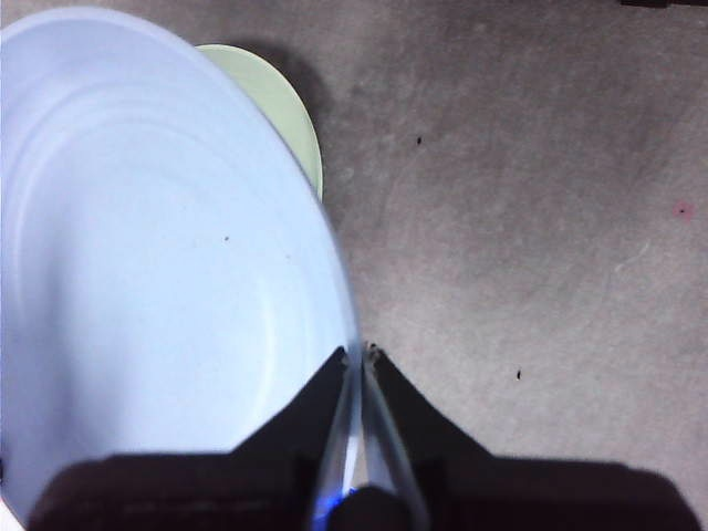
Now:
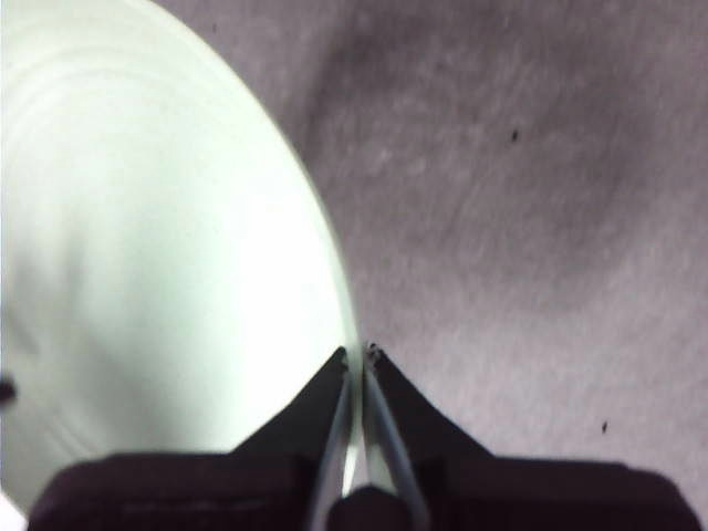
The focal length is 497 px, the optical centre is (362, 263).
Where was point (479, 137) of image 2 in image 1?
[392, 144]
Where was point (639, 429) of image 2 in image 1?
[546, 373]
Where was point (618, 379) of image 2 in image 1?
[524, 333]
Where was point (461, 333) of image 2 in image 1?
[397, 309]
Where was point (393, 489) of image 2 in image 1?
on the gripper
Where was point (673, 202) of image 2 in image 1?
[546, 180]
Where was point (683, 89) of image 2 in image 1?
[542, 87]
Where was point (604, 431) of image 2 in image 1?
[519, 378]
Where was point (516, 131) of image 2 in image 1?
[419, 136]
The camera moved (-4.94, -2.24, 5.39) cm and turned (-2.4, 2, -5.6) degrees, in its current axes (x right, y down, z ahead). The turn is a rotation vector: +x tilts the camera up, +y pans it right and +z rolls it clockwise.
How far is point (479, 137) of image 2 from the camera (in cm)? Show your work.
Same point in image 1: (392, 144)
Lens distortion: small
Without the rotation = (392, 144) rotated by (2.4, -2, 5.6) degrees = (387, 125)
Shift in x = 387 − 479 = -92 px
Pixels from centre = 387 − 362 = 25 px
Depth = (focal length × move right − pixels from centre × move ahead) / shift = (497 × (-4.94) − 25 × 5.39) / (-92) = (-2455.18 − 134.75) / (-92) = -2589.93 / (-92) = 28.2 cm
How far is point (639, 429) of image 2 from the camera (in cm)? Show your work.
Same point in image 1: (546, 373)
Lens distortion: small
Without the rotation = (546, 373) rotated by (2.4, -2, 5.6) degrees = (515, 366)
Shift in x = 515 − 639 = -124 px
Pixels from centre = 515 − 362 = 153 px
Depth = (focal length × move right − pixels from centre × move ahead) / shift = (497 × (-4.94) − 153 × 5.39) / (-124) = (-2455.18 − 824.67) / (-124) = -3279.85 / (-124) = 26.5 cm
